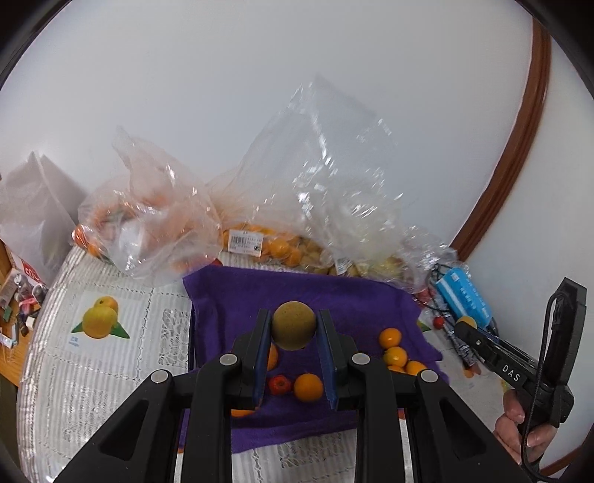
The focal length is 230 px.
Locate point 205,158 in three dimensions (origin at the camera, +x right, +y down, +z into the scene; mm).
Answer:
(-153, -176, 357)

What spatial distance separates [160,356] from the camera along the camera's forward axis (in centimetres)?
20.7

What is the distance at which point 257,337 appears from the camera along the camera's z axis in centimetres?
9.4

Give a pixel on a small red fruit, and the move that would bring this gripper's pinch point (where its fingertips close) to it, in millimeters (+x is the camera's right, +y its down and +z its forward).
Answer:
(278,384), offset (-14, 98, 83)

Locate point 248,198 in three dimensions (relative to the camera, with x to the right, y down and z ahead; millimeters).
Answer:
(-46, -62, 231)

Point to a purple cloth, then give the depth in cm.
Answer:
(230, 297), 29.0 cm

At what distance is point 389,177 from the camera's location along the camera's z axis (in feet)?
1.45

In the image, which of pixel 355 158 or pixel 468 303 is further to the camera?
pixel 468 303

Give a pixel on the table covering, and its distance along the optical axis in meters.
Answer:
(111, 371), 0.166 meters

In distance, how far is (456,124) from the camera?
0.36 m

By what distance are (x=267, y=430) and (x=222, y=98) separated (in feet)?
1.45

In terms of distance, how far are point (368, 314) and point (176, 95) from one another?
1.581 feet

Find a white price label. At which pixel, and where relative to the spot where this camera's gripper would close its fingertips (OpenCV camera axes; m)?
(244,242), offset (-0.075, -0.060, 0.223)

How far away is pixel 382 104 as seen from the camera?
0.33 meters

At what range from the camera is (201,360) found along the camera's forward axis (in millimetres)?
211

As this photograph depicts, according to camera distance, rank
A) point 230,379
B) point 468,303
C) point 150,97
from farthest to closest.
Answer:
point 468,303
point 150,97
point 230,379

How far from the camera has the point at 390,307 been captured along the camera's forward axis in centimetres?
36.1

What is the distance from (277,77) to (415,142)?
1.009ft

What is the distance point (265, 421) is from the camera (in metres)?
0.19

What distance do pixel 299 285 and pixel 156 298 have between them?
199 millimetres
